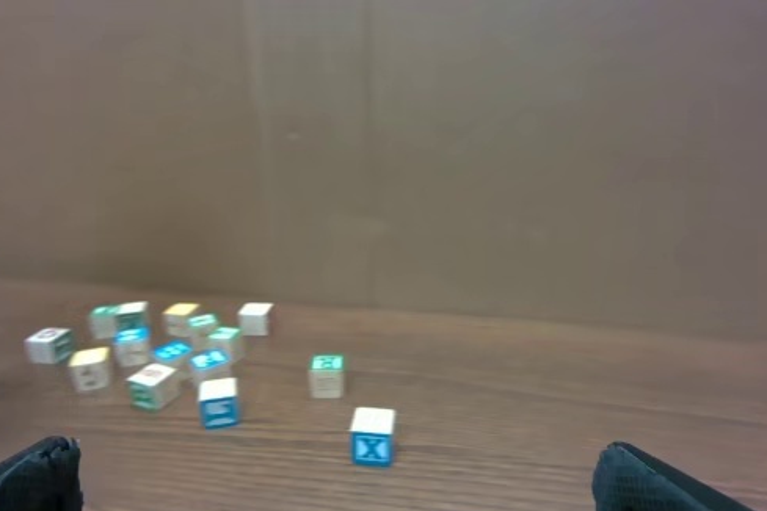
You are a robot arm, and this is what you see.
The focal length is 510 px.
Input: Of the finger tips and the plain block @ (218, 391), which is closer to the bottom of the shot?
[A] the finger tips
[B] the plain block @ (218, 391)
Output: A
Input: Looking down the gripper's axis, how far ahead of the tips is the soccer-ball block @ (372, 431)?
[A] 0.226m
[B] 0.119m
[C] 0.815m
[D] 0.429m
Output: A
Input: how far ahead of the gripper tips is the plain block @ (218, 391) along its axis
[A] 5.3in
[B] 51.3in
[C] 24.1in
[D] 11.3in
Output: D
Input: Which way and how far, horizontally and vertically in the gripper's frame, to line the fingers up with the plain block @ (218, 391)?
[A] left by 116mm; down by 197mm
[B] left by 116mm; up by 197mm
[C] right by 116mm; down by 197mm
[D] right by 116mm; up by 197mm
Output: A
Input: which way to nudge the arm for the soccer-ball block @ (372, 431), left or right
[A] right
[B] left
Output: A
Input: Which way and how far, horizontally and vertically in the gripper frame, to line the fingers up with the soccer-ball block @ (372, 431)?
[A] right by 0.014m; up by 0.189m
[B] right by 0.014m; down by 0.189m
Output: B
